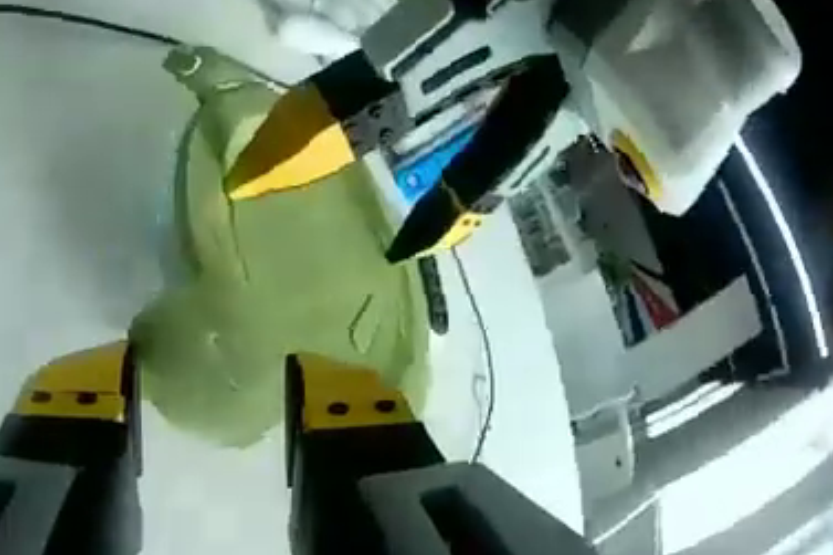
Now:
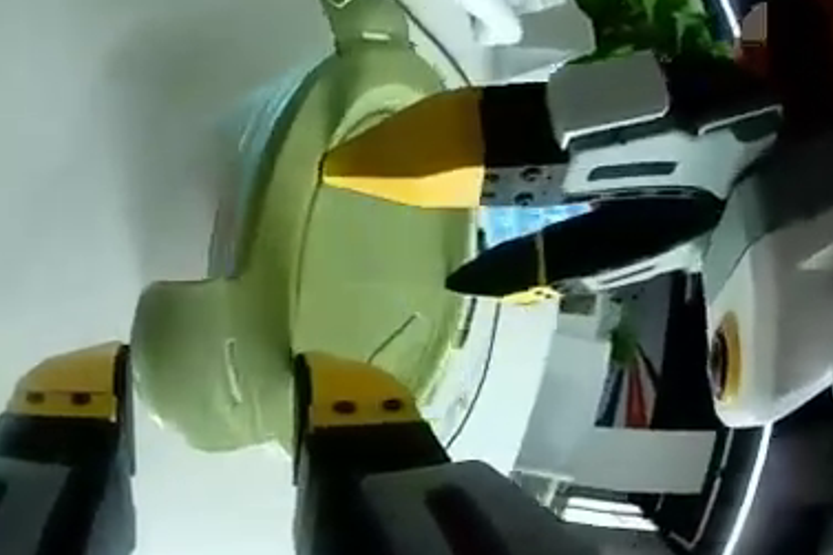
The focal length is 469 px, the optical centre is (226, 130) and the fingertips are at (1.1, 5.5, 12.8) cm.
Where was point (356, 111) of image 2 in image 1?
[235, 142]
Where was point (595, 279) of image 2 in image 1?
[505, 185]
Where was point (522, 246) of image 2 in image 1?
[433, 196]
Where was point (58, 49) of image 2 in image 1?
out of view
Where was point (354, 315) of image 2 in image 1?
[321, 312]
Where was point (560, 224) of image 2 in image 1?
[453, 160]
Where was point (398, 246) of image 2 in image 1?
[330, 240]
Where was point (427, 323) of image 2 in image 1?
[389, 302]
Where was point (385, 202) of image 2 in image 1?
[283, 193]
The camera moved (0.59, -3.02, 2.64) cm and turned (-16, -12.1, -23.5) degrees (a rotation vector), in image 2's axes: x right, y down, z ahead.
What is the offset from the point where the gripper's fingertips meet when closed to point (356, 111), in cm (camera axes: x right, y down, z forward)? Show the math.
Match in image 1: (235, 142)
Lens distortion: small
Without the rotation = (235, 142) rotated by (16, 12.1, 23.5) degrees = (357, 34)
Shift in y = 34 - 111 = -77 px
Pixels from centre = 34 - 130 = -96 px
Depth = (focal length * move down - pixels from centre * move ahead) / shift = (469 * (-3.02) - (-96) * 2.64) / (-77) = (-1416.38 - (-253.44)) / (-77) = -1162.94 / (-77) = 15.1 cm
Right of the camera = (x - centre x) * depth / focal length = (356 - 226) * 15.1 / 469 = 4.2 cm
Down from the camera = (y - centre y) * depth / focal length = (111 - 130) * 15.1 / 469 = -0.6 cm
From the fingertips = (right, down, depth) - fingertips = (4.2, -0.6, 15.1) - (1.1, 5.5, 12.8) = (3.1, -6.1, 2.3) cm
Between the fingers? no
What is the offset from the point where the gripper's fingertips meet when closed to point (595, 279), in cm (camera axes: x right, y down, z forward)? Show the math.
Match in image 1: (505, 185)
Lens distortion: too large to triangulate
Depth by eye ≈ 13.6 cm
Right of the camera ≈ 14.6 cm
Down from the camera ≈ 5.9 cm
From the fingertips = (right, down, depth) - fingertips = (14.6, 5.9, 13.6) - (1.1, 5.5, 12.8) = (13.5, 0.4, 0.8) cm
Between the fingers? no
